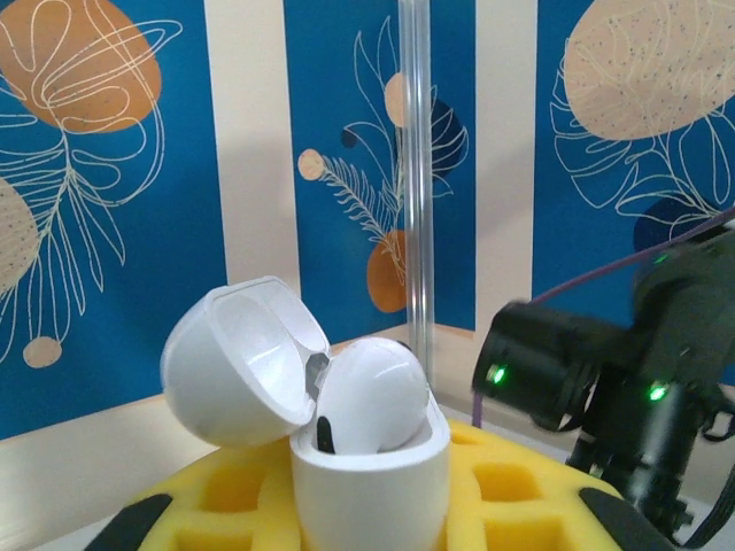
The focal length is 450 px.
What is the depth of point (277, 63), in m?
0.679
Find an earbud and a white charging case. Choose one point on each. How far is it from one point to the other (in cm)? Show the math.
Earbud: pixel (373, 395), depth ≈ 6.8 cm
White charging case: pixel (210, 395), depth ≈ 5.7 cm
Gap in the image plane ≈ 2.1 cm
Depth gap = 6.8 − 5.7 = 1.1 cm
Total distance = √(gap in the image plane² + depth gap²) = √(2.1² + 1.1²) = 2.4 cm
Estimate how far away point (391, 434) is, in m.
0.065
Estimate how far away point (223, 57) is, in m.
0.623
